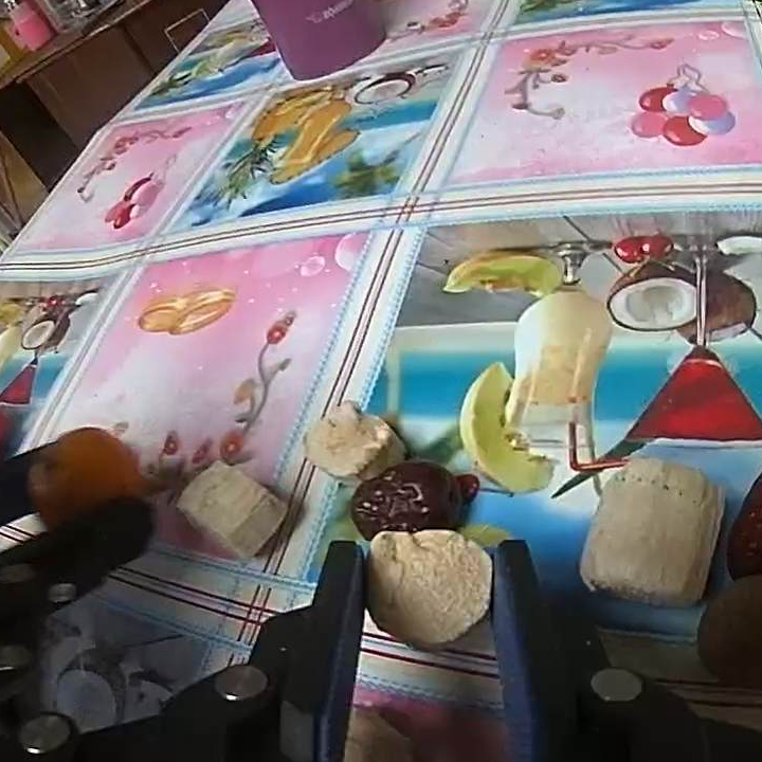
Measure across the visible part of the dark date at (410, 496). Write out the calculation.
Actual span ≈ 2.6 cm
Edge pixels: (351, 505), (462, 490)
Apparent span = sqrt((462 - 351)^2 + (505 - 490)^2) = 112 px
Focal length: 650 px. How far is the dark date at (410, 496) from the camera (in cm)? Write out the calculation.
Distance from the camera = focal length * actual span / apparent span = 650 * 2.6 / 112 = 15.1 cm
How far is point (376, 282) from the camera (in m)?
0.217
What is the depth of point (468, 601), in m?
0.116
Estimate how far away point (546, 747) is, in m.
0.069
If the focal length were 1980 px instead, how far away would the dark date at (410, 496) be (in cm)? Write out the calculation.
Distance from the camera = focal length * actual span / apparent span = 1980 * 2.6 / 112 = 46.0 cm
